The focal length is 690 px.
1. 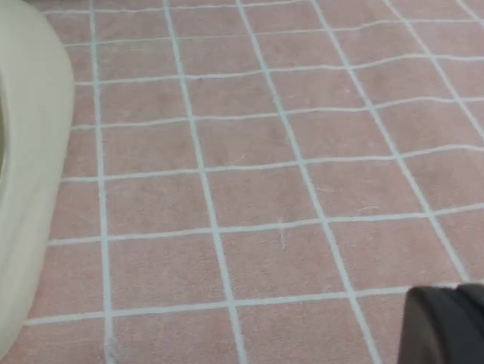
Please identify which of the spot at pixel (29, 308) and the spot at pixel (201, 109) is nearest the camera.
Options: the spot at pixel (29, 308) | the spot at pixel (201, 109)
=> the spot at pixel (29, 308)
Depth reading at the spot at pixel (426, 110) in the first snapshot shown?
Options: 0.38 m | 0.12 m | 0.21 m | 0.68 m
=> 0.38 m
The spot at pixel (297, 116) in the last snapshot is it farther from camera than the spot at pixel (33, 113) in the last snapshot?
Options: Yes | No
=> Yes
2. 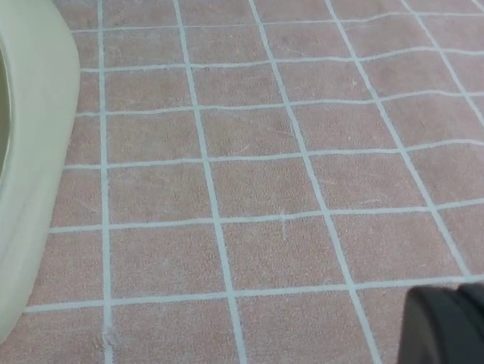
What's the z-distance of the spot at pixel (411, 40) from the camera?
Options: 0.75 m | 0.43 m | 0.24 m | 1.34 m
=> 0.43 m
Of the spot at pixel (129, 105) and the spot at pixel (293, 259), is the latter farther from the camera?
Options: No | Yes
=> No
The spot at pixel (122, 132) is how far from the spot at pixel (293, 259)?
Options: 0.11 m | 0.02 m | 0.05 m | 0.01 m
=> 0.11 m
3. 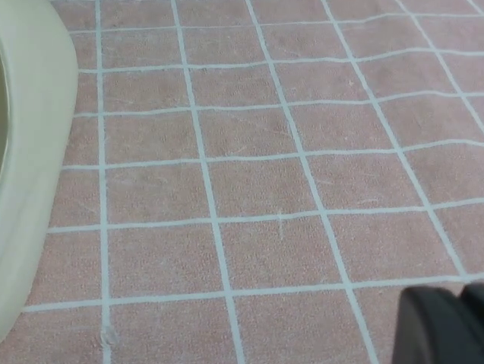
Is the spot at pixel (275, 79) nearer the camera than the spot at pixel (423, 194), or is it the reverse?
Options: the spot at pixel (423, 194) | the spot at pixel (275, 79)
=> the spot at pixel (423, 194)
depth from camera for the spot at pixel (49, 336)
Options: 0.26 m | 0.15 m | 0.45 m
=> 0.26 m
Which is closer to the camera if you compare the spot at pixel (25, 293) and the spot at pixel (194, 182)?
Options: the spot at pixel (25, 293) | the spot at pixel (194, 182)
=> the spot at pixel (25, 293)
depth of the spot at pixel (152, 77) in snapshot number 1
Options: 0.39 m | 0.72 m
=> 0.39 m
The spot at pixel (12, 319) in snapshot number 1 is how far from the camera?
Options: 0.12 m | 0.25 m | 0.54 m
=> 0.25 m
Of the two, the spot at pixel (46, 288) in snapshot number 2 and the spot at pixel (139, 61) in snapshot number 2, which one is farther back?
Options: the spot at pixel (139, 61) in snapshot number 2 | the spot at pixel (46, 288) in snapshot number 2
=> the spot at pixel (139, 61) in snapshot number 2
